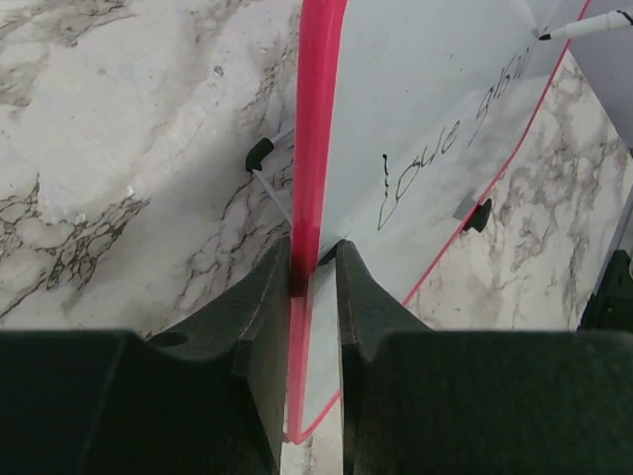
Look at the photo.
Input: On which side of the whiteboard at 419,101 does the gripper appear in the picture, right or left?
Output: left
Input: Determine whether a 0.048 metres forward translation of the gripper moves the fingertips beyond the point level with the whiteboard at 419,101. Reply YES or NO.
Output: YES
